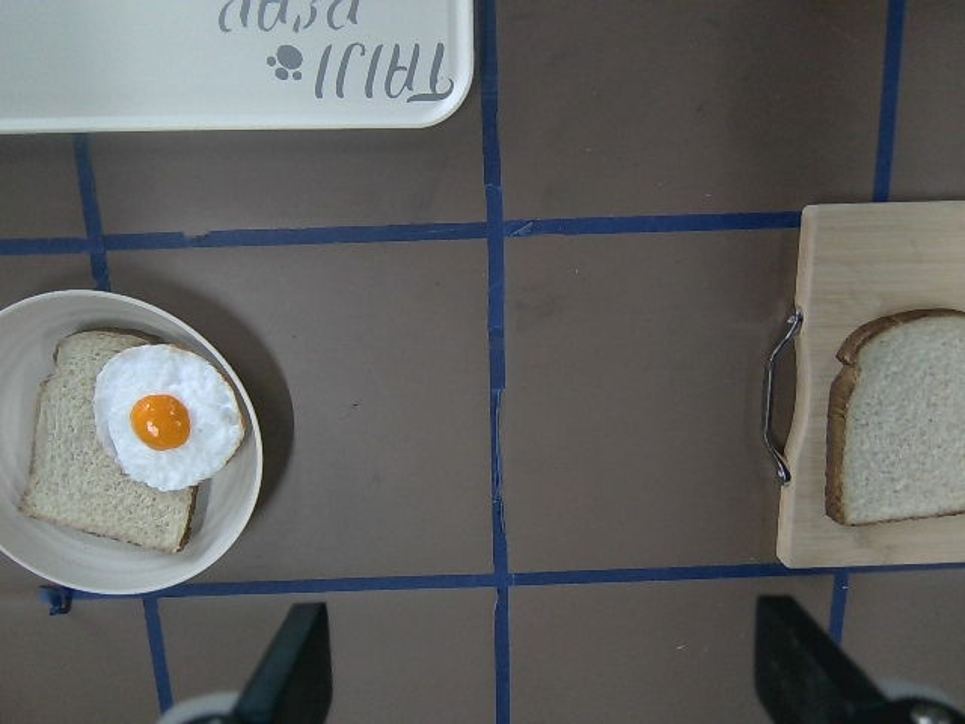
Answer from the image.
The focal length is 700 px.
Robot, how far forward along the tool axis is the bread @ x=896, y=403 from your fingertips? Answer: 10.7 inches forward.
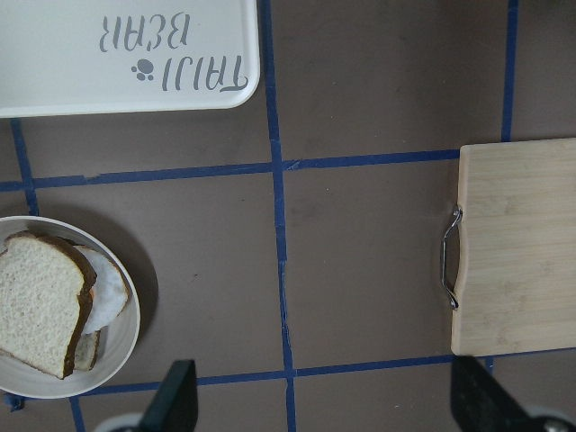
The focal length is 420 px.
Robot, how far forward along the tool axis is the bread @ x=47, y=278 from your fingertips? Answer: 8.8 inches forward.
